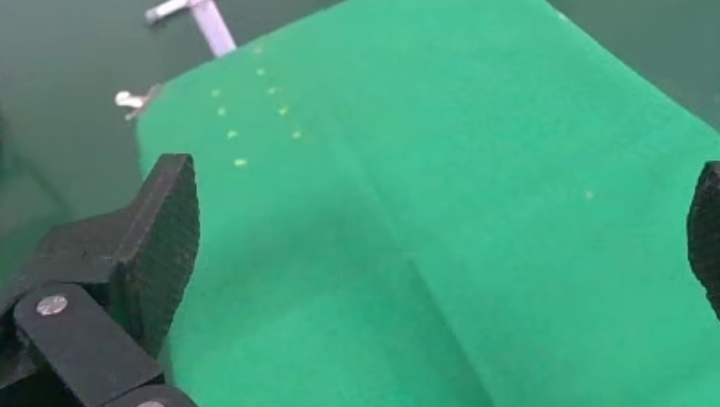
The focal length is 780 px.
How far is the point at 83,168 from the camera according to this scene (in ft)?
7.36

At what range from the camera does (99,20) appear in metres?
2.91

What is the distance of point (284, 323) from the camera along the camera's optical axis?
0.80m

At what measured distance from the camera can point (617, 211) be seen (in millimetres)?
741

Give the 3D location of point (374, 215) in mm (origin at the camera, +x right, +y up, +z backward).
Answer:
(17, -11, -857)

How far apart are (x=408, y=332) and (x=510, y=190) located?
190 millimetres

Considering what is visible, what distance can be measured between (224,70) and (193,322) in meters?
0.48

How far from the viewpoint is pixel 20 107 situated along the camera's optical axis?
2627mm

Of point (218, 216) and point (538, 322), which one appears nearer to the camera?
point (538, 322)

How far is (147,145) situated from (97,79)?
1605 mm

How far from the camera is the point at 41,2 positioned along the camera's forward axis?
3243 mm

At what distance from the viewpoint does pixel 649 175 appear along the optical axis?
75.7cm

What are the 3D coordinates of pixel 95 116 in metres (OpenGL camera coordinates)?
(-0.811, 0.271, -2.426)

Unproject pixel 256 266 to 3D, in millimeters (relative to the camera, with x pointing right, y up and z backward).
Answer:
(-112, -68, -870)

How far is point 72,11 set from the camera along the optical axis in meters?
3.07

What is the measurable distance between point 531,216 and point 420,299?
0.14 metres

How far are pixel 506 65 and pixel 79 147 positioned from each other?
67.28 inches

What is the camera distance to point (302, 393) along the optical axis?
2.416 ft

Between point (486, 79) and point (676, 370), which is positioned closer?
point (676, 370)

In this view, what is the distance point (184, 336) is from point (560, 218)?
407 mm
